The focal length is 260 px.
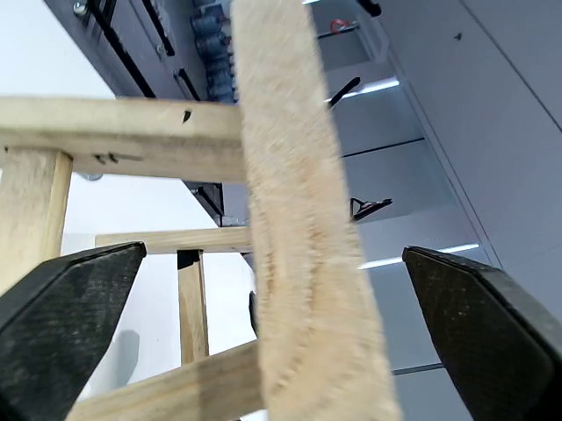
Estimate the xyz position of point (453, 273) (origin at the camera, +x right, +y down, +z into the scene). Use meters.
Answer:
(0.048, 0.012, 0.075)

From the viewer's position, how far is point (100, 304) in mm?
78

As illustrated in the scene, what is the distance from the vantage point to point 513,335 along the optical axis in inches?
2.21

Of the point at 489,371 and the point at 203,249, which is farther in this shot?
the point at 203,249

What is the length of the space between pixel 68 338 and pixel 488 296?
0.102 m

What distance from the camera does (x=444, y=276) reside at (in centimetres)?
8.1

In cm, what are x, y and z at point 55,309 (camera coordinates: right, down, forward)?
(-5.4, 1.9, 6.4)

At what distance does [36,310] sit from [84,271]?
0.014 metres

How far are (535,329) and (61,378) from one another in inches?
4.34

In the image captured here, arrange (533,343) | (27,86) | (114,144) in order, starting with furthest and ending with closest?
(27,86), (114,144), (533,343)

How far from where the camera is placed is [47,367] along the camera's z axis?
0.063m

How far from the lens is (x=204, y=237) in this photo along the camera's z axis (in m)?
0.253

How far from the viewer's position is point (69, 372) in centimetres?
6.9

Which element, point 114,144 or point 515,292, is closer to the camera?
point 515,292

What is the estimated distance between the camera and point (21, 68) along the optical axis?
24.5cm

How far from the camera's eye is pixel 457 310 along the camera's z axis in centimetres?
7.1

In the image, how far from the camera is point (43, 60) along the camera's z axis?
0.895ft

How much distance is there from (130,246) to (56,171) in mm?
56

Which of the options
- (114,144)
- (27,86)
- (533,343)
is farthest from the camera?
(27,86)

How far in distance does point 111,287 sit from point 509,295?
0.107m

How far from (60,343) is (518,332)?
105 mm

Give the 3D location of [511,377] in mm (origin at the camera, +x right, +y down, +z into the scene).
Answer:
(48, 31, 55)
